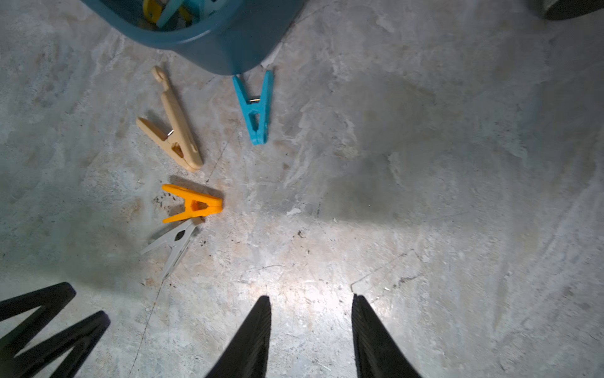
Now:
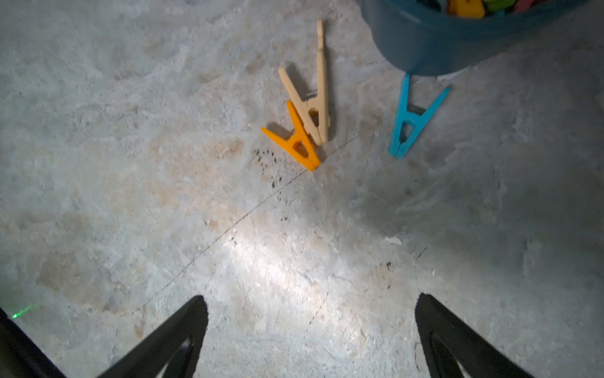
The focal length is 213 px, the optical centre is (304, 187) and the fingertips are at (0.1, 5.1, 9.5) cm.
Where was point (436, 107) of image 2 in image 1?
[266, 89]
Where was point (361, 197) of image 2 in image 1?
[253, 190]
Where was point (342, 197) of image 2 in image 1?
[239, 199]
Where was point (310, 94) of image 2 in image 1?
[171, 132]
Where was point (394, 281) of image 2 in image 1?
[310, 244]
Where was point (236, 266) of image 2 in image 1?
[184, 306]
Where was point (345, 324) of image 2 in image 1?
[292, 303]
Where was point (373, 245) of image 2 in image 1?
[281, 224]
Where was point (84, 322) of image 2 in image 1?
out of view
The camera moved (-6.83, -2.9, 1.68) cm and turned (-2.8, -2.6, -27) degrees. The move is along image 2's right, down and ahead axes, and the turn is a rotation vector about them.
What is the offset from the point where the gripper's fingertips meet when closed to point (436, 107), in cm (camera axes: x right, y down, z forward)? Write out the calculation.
Same point in image 1: (266, 89)
Lens distortion: small
With the camera's turn undone = (266, 89) rotated by (2.8, 2.6, 27) degrees = (327, 72)
Disparity in x = 327 - 436 = -109 px
Pixels from centre = 327 - 304 = 23 px
Depth = (focal length × move right - pixels from centre × move ahead) / disparity = (213 × (-6.83) - 23 × 1.68) / (-109) = (-1454.79 - 38.64) / (-109) = -1493.43 / (-109) = 13.7 cm
Right of the camera ≈ 8.5 cm
Down from the camera ≈ -4.8 cm
Offset = (right, down, depth) - fingertips = (8.5, -4.8, 13.7) - (0.1, 5.1, 9.5) = (8.4, -9.9, 4.2) cm
Is that point where the fingertips would close? no
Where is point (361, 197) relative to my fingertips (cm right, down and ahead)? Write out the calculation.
Same point in image 1: (253, 190)
Lens distortion: small
With the camera's turn undone = (253, 190) rotated by (2.8, 2.6, 27) degrees = (269, 159)
Disparity in x = 269 - 361 = -92 px
Pixels from centre = 269 - 304 = -35 px
Depth = (focal length × move right - pixels from centre × move ahead) / disparity = (213 × (-6.83) - (-35) × 1.68) / (-92) = (-1454.79 - (-58.8)) / (-92) = -1395.99 / (-92) = 15.2 cm
Right of the camera = (x - centre x) × depth / focal length = (361 - 304) × 15.2 / 213 = 4.1 cm
Down from the camera = (y - centre y) × depth / focal length = (197 - 187) × 15.2 / 213 = 0.7 cm
Offset = (right, down, depth) - fingertips = (4.1, 0.7, 15.2) - (0.1, 5.1, 9.5) = (4.0, -4.4, 5.7) cm
Is that point where the fingertips would close? no
